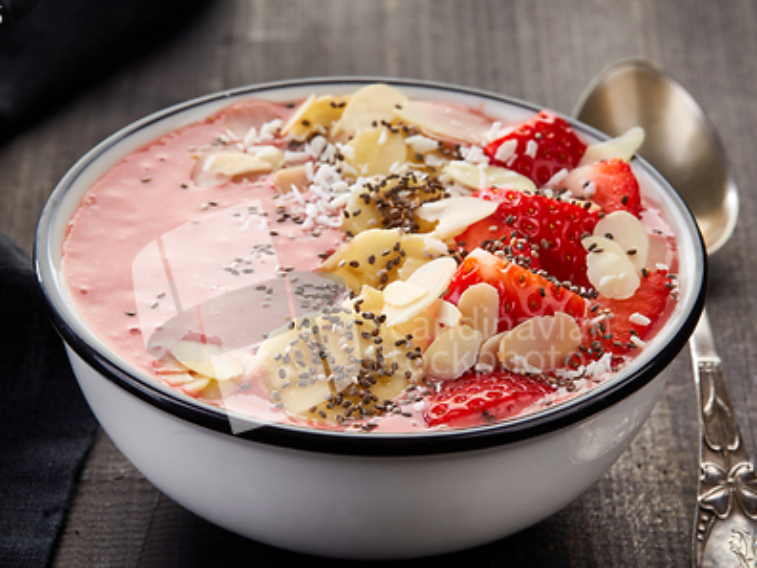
Prompt: Is the bowl of smoothie at (x=367, y=308) at less than 30 in from the camera? Write 1 for yes and 0 for no.
Response: 1

Prompt: Is the spot at (x=302, y=184) at less than 22 in from the camera? Write 1 for yes and 0 for no.
Response: 1

Prompt: Is the silver spoon at less than 30 in from the camera? Write 1 for yes and 0 for no.
Response: 1

Prompt: Is the banana slice at (x=339, y=362) at less than 6 in from the camera? Write 1 for yes and 0 for no.
Response: 0

Prompt: Is the white ceramic bowl at (x=339, y=463) at less than 20 in from the camera? Write 1 for yes and 0 for no.
Response: 1

Prompt: Is the sliced almond at (x=446, y=121) at less than 35 in from the camera? Write 1 for yes and 0 for no.
Response: 1

Prompt: What's the depth of the strawberry slice at (x=536, y=232) in this frame? (in inches) Digits only.
Response: 13.1

Prompt: How far does the spot at (x=748, y=358) lie from the point of view of this shot? (in inches) Digits only.
Response: 15.5

